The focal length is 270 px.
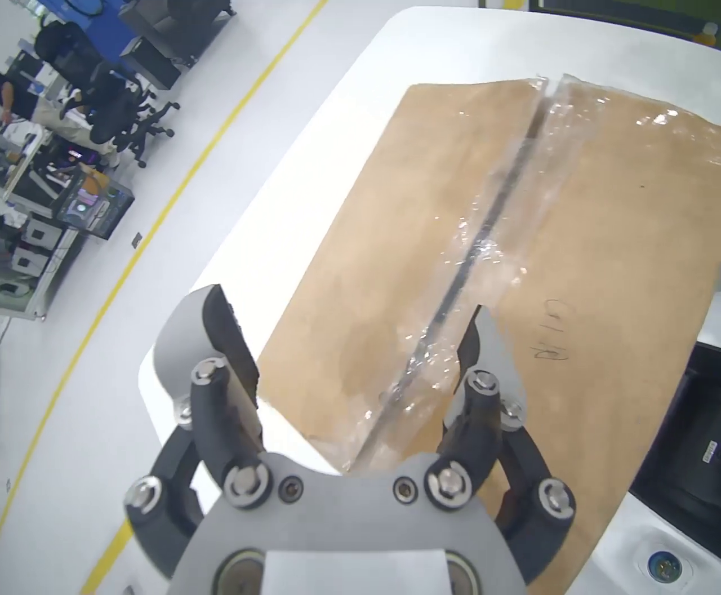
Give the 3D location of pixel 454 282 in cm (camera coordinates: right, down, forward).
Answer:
(6.7, -1.1, 17.4)

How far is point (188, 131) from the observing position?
2.21m

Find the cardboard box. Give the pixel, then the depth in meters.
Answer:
[394, 254], 0.200 meters

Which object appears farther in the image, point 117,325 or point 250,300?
point 117,325

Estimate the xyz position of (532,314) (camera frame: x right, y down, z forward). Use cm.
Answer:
(10.4, 0.8, 15.2)

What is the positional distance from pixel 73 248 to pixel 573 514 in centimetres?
388.9

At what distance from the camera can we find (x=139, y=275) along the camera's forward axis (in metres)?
1.89

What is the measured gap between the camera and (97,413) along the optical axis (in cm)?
167.8

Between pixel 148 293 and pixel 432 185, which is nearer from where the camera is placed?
pixel 432 185

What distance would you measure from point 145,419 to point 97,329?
103.7 cm

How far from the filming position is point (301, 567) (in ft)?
0.15

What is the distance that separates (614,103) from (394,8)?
2170 mm

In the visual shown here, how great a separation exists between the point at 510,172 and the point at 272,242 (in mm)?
410

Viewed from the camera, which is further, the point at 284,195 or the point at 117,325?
the point at 117,325

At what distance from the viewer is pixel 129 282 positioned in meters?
1.93

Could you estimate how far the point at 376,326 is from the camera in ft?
0.63

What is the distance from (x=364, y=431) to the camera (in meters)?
0.17

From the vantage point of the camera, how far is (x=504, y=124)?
18.6 centimetres

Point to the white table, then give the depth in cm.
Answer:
(332, 147), 49.8 cm
